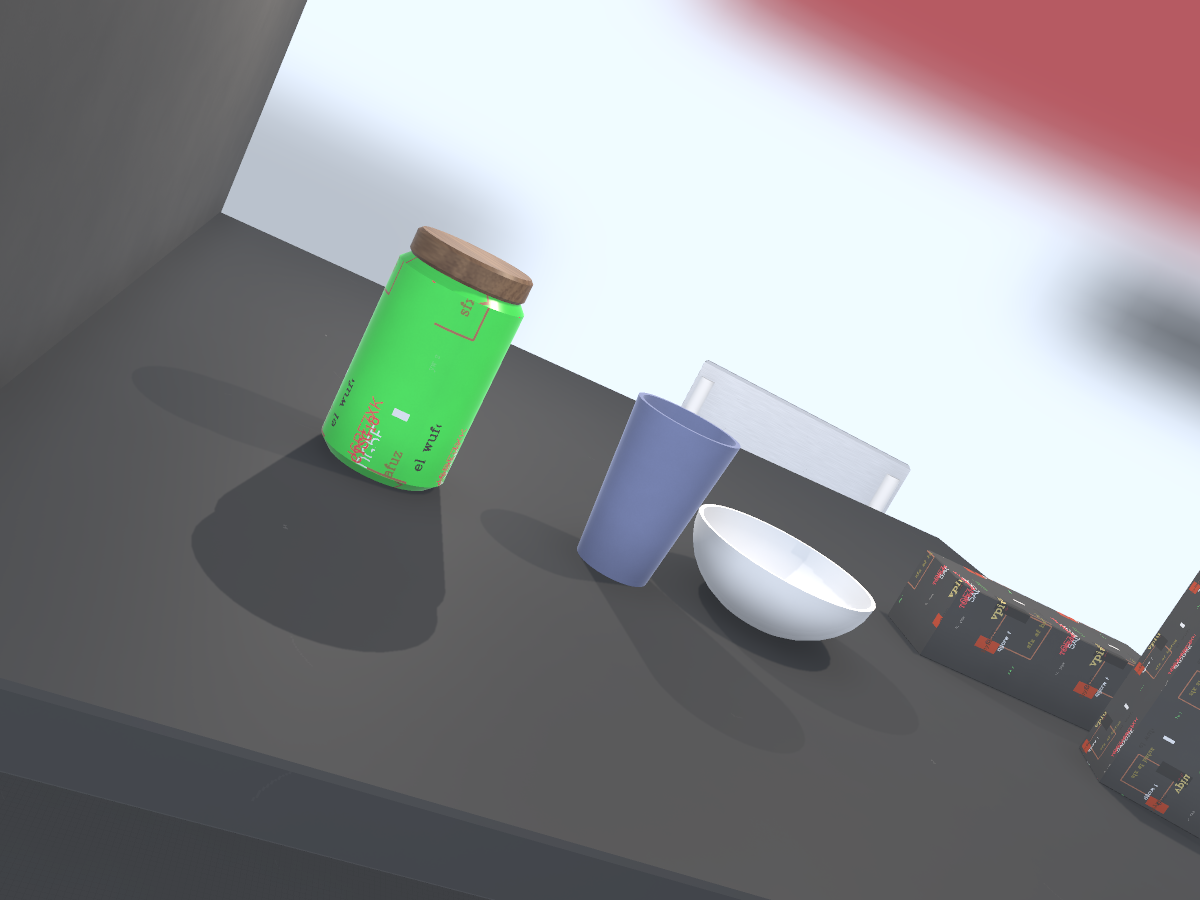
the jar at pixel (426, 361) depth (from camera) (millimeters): 553
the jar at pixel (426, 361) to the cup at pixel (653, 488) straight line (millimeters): 148
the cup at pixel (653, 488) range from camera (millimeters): 594
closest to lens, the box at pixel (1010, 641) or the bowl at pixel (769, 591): bowl
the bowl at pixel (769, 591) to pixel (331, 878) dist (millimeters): 1118
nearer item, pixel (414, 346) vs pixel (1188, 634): pixel (414, 346)
